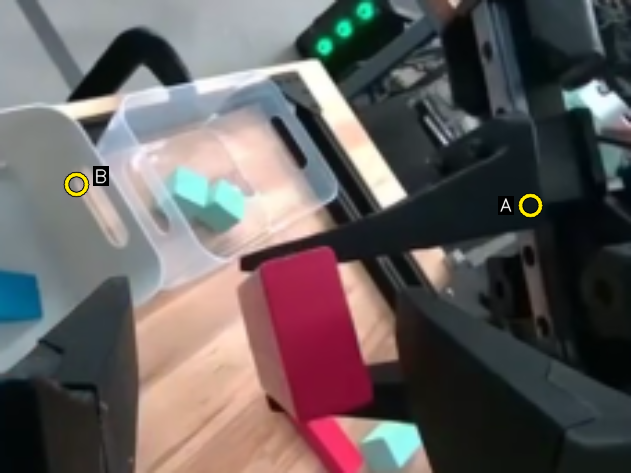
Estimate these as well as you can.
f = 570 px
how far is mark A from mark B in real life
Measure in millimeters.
299 mm

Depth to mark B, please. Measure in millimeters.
359 mm

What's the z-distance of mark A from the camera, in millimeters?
150 mm

